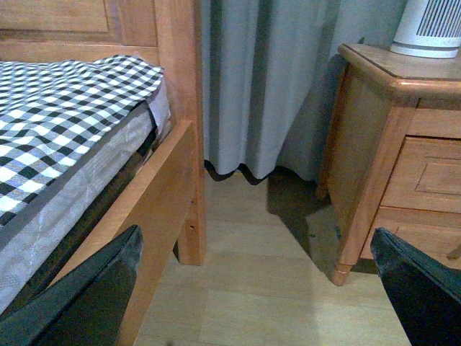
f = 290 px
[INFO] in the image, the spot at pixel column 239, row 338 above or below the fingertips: below
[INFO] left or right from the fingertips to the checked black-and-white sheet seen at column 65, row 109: left
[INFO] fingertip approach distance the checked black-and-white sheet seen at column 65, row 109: 0.21 metres
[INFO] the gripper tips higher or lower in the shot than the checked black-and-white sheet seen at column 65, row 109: lower
